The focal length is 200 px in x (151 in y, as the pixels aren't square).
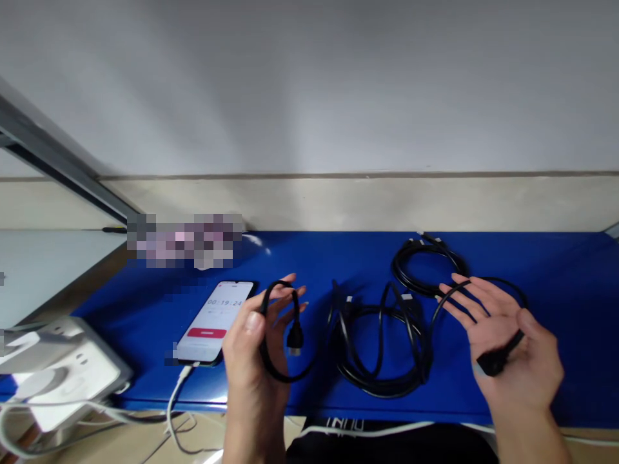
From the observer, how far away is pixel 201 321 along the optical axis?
36.4 centimetres

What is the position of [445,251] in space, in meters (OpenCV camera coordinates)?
(0.265, 0.051, 0.357)

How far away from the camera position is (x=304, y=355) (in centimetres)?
26.2

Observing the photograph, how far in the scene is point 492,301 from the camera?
22.4 centimetres

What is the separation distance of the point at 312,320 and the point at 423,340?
0.537 feet

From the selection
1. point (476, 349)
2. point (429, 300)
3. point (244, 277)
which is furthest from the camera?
point (244, 277)

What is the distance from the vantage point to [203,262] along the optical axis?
0.456 metres

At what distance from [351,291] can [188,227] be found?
1.168 ft

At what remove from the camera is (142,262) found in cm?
42.0

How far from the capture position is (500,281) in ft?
0.706

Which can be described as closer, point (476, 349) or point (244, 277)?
point (476, 349)

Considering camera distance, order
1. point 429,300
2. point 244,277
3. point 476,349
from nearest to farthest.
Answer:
point 476,349 → point 429,300 → point 244,277

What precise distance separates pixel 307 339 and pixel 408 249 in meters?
0.272

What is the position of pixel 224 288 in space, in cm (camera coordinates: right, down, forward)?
(-15.5, 14.1, 41.0)

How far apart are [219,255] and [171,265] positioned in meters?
0.082

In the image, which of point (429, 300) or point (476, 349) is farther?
point (429, 300)

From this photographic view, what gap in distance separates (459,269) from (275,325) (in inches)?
13.43

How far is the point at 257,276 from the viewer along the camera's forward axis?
43.7 centimetres

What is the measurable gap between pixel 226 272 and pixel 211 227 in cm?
12.9

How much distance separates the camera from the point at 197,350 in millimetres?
324

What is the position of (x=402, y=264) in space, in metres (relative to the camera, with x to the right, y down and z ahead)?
(0.183, 0.086, 0.373)

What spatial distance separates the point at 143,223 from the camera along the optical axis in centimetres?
58.2
